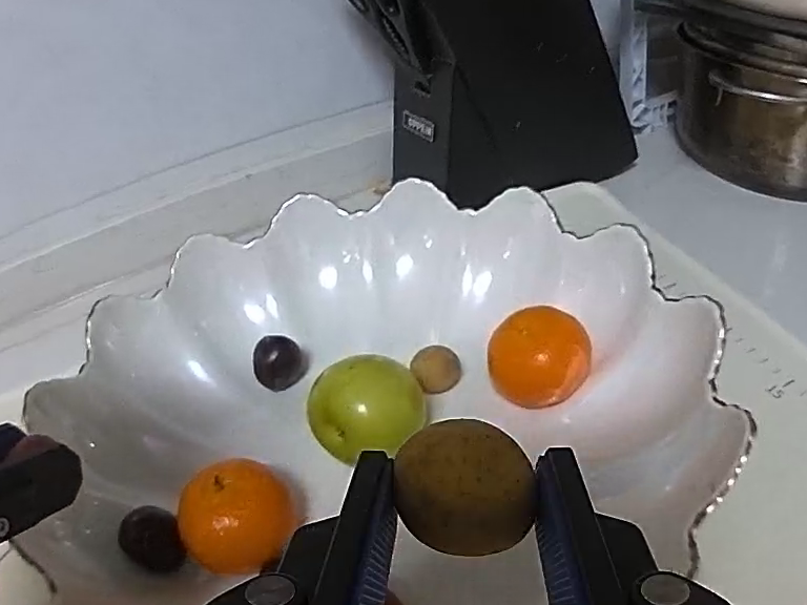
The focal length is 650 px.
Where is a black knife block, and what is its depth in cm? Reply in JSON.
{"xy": [508, 37], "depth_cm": 37.3}
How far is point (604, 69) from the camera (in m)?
0.424
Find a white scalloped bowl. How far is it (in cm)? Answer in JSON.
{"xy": [623, 268], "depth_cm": 28.4}
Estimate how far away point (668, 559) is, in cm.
16.8
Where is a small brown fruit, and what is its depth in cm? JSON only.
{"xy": [436, 368], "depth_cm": 29.8}
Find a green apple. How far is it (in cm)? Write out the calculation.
Position in the image: (366, 410)
Opposite edges: (307, 419), (424, 394)
Apparent size = √((424 − 307)² + (419 − 394)²) = 120 px
True size ≈ 5.0 cm
Depth = focal length × true size / apparent size = 650 × 5.0 / 120 = 27.1 cm
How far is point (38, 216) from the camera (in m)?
0.395
